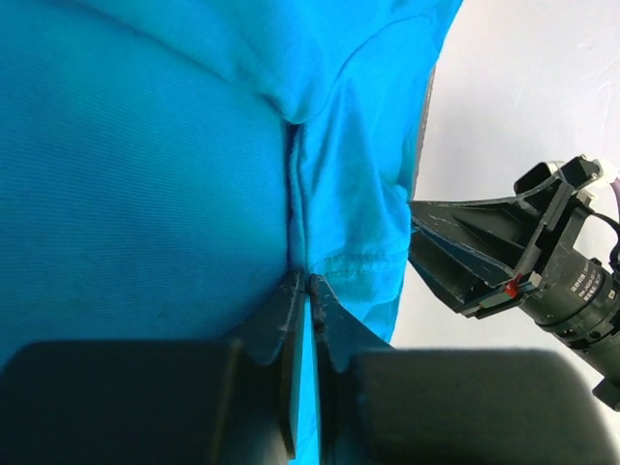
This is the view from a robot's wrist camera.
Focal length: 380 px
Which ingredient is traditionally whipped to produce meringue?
Egg whites
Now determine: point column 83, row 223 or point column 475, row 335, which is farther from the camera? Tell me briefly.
It's point column 475, row 335.
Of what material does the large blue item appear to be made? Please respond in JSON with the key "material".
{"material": "fabric"}
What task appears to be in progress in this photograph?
Two robotic grippers appear to be handling or folding a piece of blue fabric.
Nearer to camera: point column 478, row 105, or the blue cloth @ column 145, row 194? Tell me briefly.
The blue cloth @ column 145, row 194 sits closer.
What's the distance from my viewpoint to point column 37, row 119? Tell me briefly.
It's 5.4 cm away.
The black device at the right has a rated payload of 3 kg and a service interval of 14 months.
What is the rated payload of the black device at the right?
The rated payload of the black device at the right is 3 kg.
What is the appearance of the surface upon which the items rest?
A plain, whitish surface
